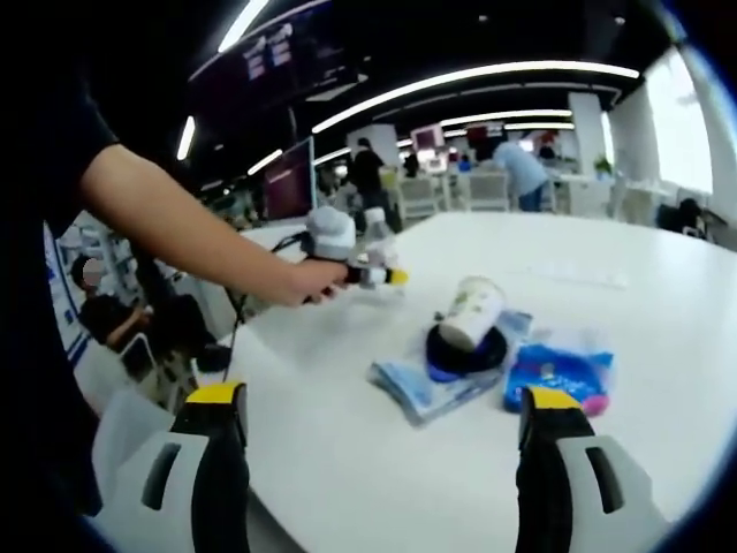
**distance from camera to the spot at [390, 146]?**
4681 millimeters

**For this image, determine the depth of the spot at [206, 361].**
369 millimeters

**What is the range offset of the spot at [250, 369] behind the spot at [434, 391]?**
106 millimeters

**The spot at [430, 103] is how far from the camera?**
4311 millimeters

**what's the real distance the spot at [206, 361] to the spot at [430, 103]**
5871 millimeters

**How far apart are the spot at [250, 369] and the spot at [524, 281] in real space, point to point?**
542 millimeters

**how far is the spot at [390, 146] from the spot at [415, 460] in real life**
5424 millimeters

